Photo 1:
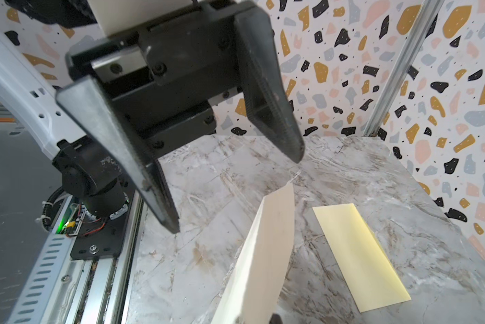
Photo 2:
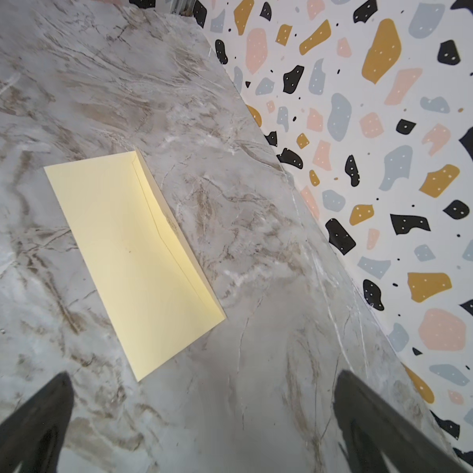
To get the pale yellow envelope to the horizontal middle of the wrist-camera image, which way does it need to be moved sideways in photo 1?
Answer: Left
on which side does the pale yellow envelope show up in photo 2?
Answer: Left
